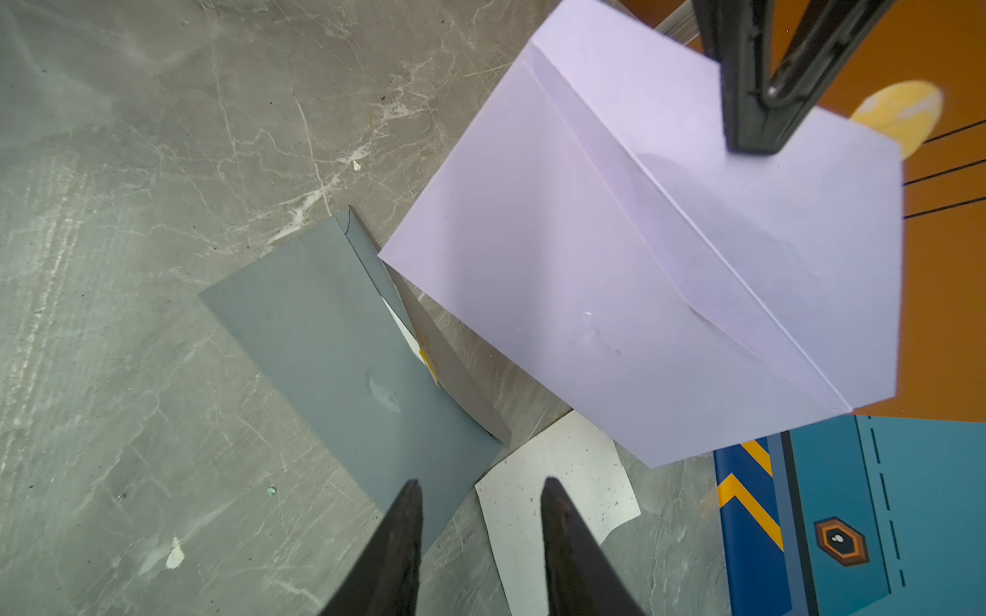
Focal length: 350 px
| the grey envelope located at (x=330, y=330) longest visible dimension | 22 centimetres |
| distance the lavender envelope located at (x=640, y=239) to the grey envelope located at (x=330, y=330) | 20 centimetres |
